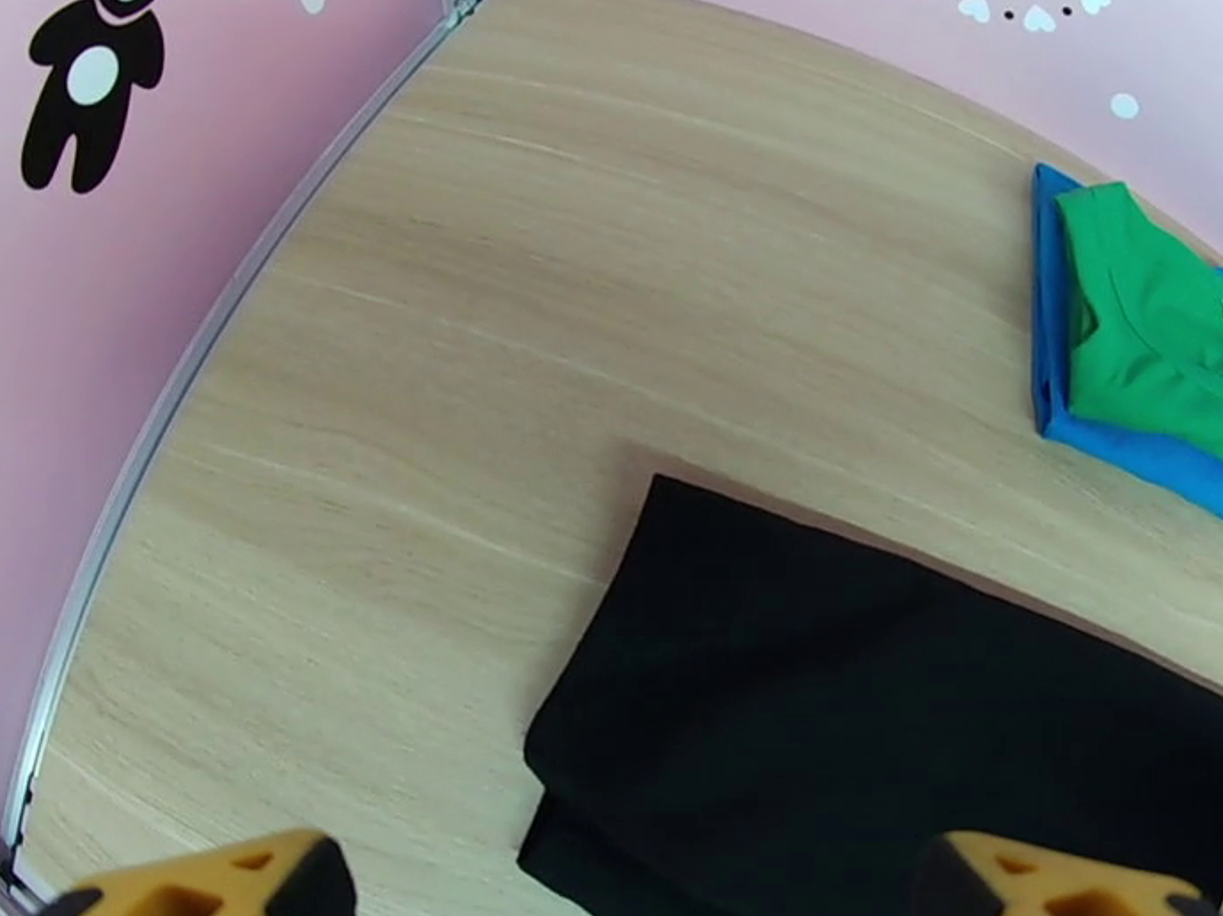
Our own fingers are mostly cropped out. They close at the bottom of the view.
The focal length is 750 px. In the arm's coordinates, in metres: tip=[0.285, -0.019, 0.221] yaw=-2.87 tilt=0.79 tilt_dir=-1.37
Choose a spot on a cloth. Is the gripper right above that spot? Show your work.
Cloth: at (1165, 460)
Spot straight below the gripper: (594, 794)
Gap right in the image ~ 0.315 m
Gap up in the image ~ 0.149 m
Image right, in the arm's axes = (cos(yaw), sin(yaw)) = (cos(-2.87), sin(-2.87)) = (-0.963, -0.268)
Image up, in the arm's axes = (-sin(yaw), cos(yaw)) = (0.268, -0.963)
Move = gap right * image right + gap up * image up = 0.315 * (-0.963, -0.268) + 0.149 * (0.268, -0.963) = (-0.263, -0.228) m
Target = tip + move = (0.285, -0.019) + (-0.263, -0.228) = (0.022, -0.247) m
Length of the move = sqrt((-0.263)**2 + (-0.228)**2) = 0.348 m
Lined up (within 0.02 m)? 0.348 >= 0.02, so no
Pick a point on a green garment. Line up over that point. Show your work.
Green garment: at (1184, 355)
Spot straight below the gripper: (594, 794)
Gap right in the image ~ 0.329 m
Gap up in the image ~ 0.203 m
Image right, in the arm's axes = (cos(yaw), sin(yaw)) = (cos(-2.87), sin(-2.87)) = (-0.963, -0.268)
Image up, in the arm's axes = (-sin(yaw), cos(yaw)) = (0.268, -0.963)
Move = gap right * image right + gap up * image up = 0.329 * (-0.963, -0.268) + 0.203 * (0.268, -0.963) = (-0.262, -0.284) m
Target = tip + move = (0.285, -0.019) + (-0.262, -0.284) = (0.023, -0.303) m
Length of the move = sqrt((-0.262)**2 + (-0.284)**2) = 0.386 m
Lined up to begin with (within 0.02 m)? 0.386 >= 0.02, so no
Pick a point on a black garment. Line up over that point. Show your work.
Black garment: at (785, 705)
Spot straight below the gripper: (594, 794)
Gap right in the image ~ 0.079 m
Gap up in the image ~ 0.035 m
Image right, in the arm's axes = (cos(yaw), sin(yaw)) = (cos(-2.87), sin(-2.87)) = (-0.963, -0.268)
Image up, in the arm's axes = (-sin(yaw), cos(yaw)) = (0.268, -0.963)
Move = gap right * image right + gap up * image up = 0.079 * (-0.963, -0.268) + 0.035 * (0.268, -0.963) = (-0.067, -0.055) m
Target = tip + move = (0.285, -0.019) + (-0.067, -0.055) = (0.218, -0.074) m
Length of the move = sqrt((-0.067)**2 + (-0.055)**2) = 0.087 m
Lined up to begin with (within 0.02 m)? 0.087 >= 0.02, so no
